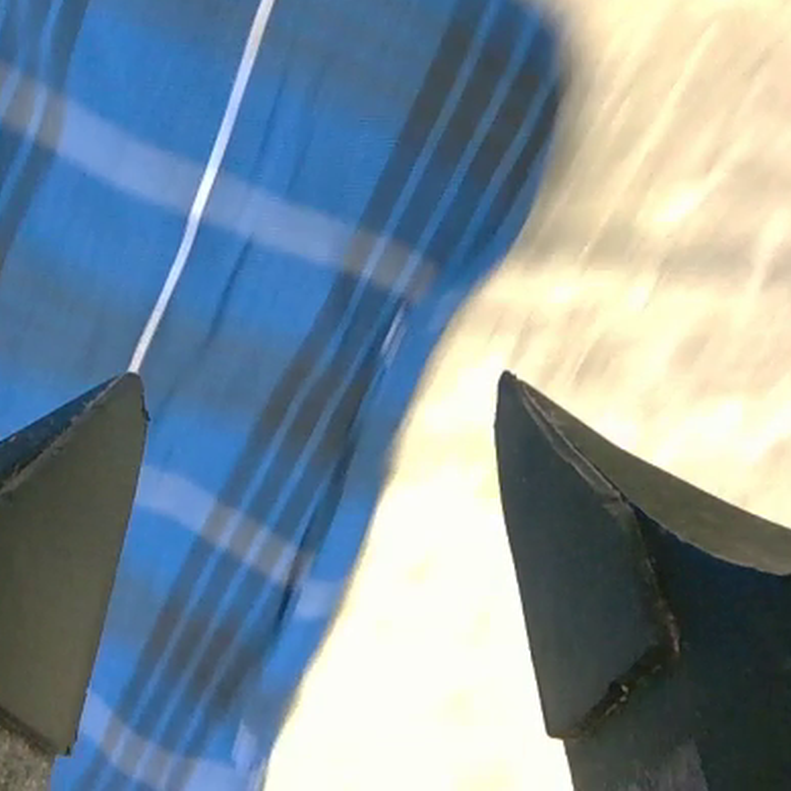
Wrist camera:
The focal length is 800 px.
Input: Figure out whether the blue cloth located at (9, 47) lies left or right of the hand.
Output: left
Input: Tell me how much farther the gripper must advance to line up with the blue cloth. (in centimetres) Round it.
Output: 11cm
